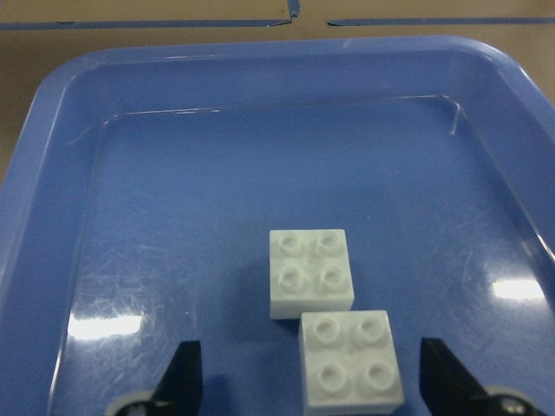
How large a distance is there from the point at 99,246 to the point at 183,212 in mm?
41

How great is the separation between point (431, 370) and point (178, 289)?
104 mm

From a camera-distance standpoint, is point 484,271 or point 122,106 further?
point 122,106

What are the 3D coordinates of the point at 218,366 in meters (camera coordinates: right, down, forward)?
(-0.025, 0.062, 0.154)

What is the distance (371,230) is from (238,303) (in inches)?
2.86

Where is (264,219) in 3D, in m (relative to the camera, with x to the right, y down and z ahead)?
(-0.009, 0.007, 0.196)

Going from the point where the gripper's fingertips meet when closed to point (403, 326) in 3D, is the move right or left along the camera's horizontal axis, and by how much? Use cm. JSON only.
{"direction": "right", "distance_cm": 3.9}

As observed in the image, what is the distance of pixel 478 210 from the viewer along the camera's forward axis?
0.203m

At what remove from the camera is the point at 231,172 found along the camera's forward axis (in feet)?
0.703

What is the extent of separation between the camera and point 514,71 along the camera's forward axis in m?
0.225

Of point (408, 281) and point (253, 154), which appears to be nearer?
point (408, 281)

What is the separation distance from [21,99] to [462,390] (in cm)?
27.9

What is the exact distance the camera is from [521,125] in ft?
0.688

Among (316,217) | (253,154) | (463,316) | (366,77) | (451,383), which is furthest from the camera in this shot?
(366,77)

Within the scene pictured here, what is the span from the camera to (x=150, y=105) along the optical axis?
0.238m

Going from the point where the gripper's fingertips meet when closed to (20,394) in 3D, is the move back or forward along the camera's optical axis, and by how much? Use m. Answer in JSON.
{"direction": "back", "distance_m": 0.025}

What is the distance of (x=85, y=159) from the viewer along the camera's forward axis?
0.696 feet

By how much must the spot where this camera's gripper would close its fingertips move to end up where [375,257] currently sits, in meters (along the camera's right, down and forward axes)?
(0.032, -0.036, 0.026)

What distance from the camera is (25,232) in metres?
0.156

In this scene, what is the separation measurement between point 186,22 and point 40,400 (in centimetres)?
26.9

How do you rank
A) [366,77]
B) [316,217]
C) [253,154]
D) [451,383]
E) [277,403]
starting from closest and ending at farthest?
[451,383], [277,403], [316,217], [253,154], [366,77]

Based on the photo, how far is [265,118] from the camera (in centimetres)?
24.1

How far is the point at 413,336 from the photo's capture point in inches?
6.44

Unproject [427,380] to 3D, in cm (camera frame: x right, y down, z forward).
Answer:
(5.1, 6.2, 14.1)

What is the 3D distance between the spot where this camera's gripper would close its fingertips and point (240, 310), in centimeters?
3.4

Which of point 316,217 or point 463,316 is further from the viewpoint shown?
point 316,217

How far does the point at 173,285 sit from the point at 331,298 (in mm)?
69
